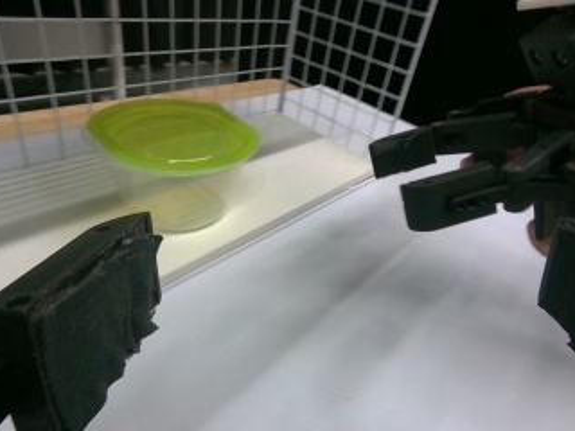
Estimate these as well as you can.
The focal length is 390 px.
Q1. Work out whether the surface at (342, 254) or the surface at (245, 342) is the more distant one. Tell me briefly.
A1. My answer is the surface at (342, 254).

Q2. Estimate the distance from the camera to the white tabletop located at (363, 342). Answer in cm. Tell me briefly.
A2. It's about 24.7 cm away.

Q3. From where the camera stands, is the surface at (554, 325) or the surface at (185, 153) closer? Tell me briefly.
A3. That would be the surface at (185, 153).

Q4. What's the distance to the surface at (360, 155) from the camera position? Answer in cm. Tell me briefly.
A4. Looks like 43.6 cm.

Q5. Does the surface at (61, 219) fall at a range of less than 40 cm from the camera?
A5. Yep.

